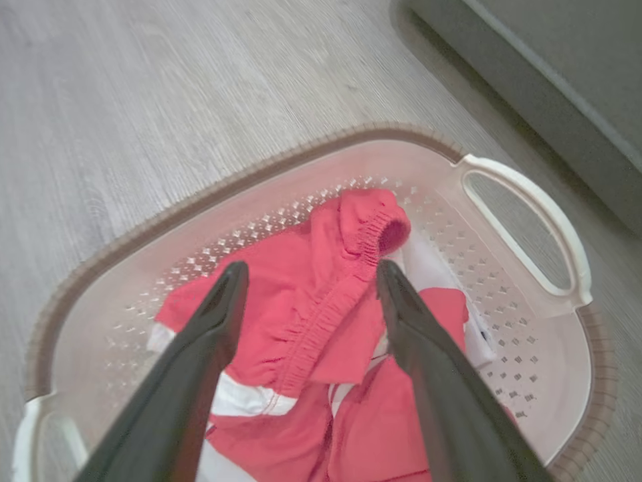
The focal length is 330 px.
Q1. As seen in the photo, which lies farther from the camera: the spot at (x=504, y=275) or the spot at (x=577, y=169)? Reply in plain English.
A1. Looking at the spot at (x=504, y=275) and the spot at (x=577, y=169), the one further back is the spot at (x=577, y=169).

Q2. Report the depth value at the red elastic waistband located at (x=330, y=288). Reply in plain English.
A2. Seen from the camera, the red elastic waistband located at (x=330, y=288) lies at a depth of 0.214 metres.

Q3. What's the distance between the spot at (x=43, y=378) and the red elastic waistband located at (x=330, y=288)? Reply in plain English.
A3. The 3D distance between the spot at (x=43, y=378) and the red elastic waistband located at (x=330, y=288) comes to 0.163 metres.

